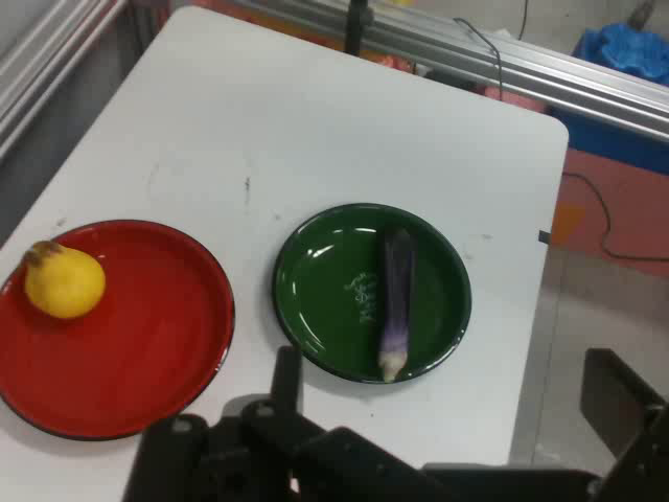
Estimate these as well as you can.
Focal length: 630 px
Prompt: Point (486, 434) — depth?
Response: roughly 64.3 centimeters

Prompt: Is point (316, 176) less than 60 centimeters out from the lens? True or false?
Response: false

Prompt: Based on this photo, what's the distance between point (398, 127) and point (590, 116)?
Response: roughly 29.8 centimeters

